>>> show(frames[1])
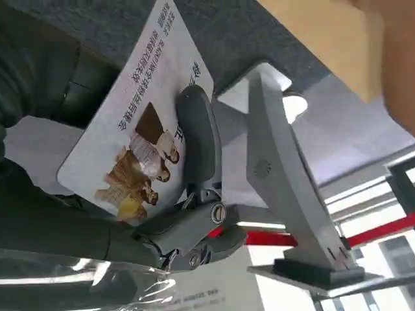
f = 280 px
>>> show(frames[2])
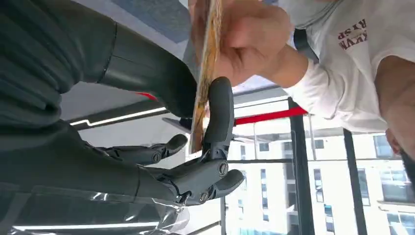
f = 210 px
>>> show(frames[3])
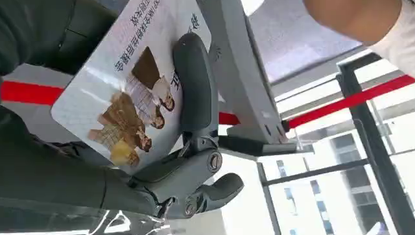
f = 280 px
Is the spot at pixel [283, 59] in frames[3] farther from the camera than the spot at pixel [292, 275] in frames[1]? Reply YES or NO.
YES
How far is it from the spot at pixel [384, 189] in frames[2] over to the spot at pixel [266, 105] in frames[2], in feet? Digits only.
6.3
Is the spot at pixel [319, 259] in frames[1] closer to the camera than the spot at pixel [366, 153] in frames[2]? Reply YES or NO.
YES
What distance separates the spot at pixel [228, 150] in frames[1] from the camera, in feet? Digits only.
6.7
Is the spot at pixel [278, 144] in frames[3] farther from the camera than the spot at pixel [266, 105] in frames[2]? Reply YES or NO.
NO
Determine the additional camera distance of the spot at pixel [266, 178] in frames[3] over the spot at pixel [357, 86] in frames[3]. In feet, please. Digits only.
2.4
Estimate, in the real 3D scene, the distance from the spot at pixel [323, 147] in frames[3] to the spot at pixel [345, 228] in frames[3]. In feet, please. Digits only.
3.0
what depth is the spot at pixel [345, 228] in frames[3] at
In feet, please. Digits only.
10.5
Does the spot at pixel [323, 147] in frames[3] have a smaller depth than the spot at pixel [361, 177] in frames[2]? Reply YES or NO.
NO
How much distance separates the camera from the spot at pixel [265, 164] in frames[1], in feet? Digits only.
4.0
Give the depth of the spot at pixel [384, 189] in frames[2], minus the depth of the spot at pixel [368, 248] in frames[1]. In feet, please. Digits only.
-1.7
